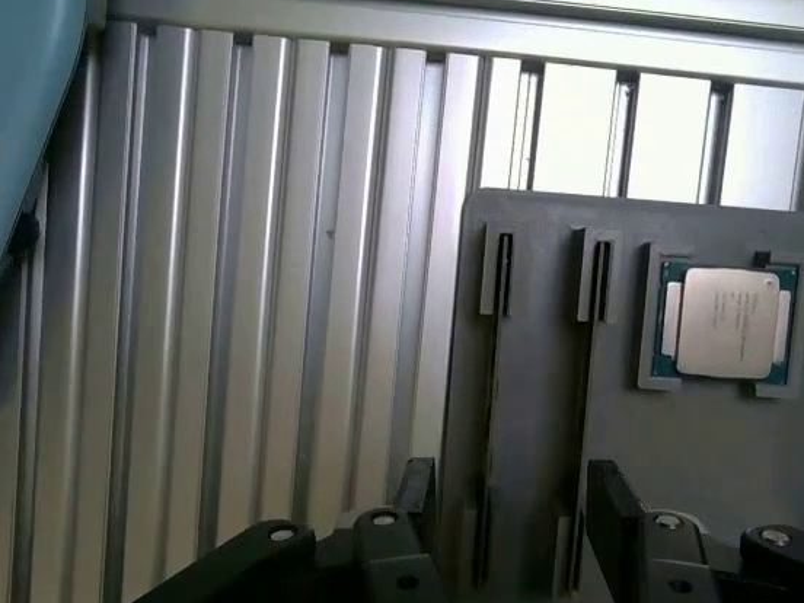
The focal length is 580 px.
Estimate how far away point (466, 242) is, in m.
0.238
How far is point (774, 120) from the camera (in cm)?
23.8
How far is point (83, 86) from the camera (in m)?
0.236
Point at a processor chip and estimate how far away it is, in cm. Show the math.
Location: (730, 309)
Opposite edges: (728, 268), (728, 377)
Size in the image = 377 - 268 = 109 px
Real size ≈ 4.3 cm
Distance from the camera = focal length × real size / size in the image = 580 × 4.3 / 109 = 22.9 cm
